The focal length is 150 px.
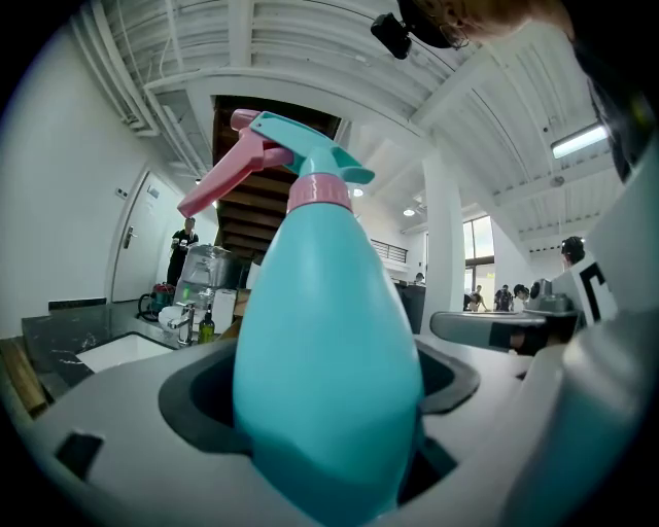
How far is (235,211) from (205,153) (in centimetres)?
113.7

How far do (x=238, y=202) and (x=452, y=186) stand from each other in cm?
246.3

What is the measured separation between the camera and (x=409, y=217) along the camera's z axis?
284.69 inches

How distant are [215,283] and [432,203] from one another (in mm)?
2279

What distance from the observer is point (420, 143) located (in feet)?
3.833

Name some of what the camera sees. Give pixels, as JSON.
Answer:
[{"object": "teal spray bottle", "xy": [324, 349]}]

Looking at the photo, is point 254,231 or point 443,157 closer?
point 443,157

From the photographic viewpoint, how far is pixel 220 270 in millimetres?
1455

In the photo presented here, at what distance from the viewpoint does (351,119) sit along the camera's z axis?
3.649 feet

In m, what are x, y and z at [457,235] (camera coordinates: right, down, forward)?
(1.008, -0.212, 1.009)

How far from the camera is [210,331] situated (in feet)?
1.519

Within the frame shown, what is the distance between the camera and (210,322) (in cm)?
47.6

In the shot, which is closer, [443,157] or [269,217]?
[443,157]

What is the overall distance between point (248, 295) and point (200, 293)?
2.166 ft

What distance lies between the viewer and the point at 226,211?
1.987 metres

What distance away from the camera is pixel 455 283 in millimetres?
932

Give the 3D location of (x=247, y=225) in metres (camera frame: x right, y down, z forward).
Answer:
(-1.318, -0.583, 2.291)

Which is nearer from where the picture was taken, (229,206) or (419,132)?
(419,132)
